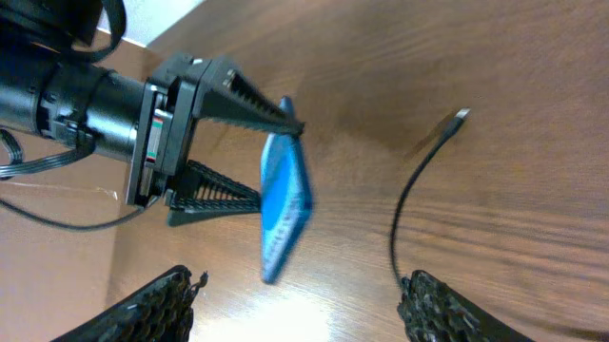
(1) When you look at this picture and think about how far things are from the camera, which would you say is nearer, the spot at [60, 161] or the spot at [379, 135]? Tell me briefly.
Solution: I'd say the spot at [60, 161].
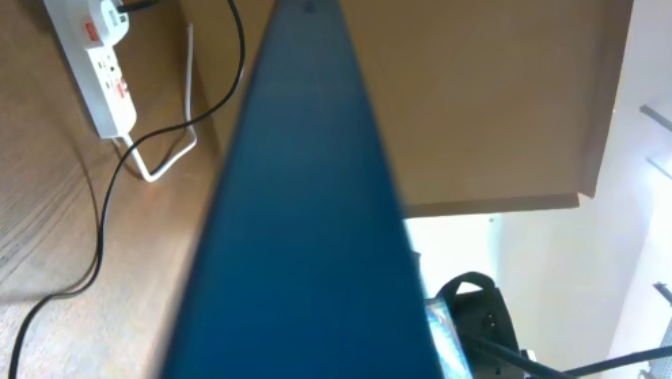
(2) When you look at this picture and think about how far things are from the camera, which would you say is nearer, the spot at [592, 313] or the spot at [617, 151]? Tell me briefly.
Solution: I'd say the spot at [617, 151].
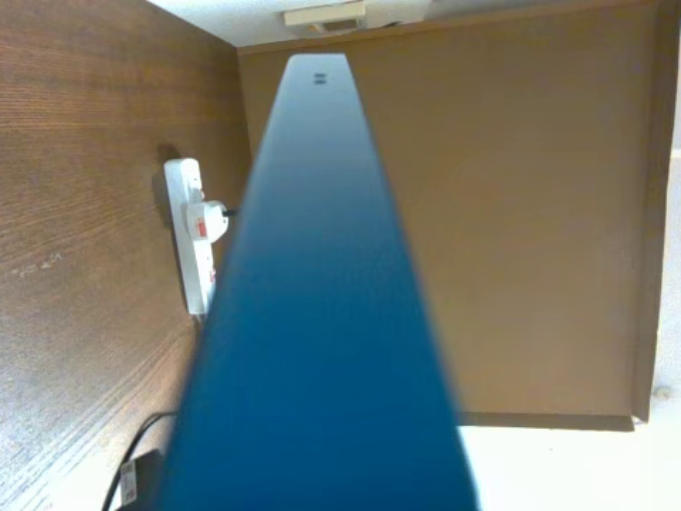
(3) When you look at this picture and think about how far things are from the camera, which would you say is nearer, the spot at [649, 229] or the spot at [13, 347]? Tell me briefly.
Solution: I'd say the spot at [13, 347].
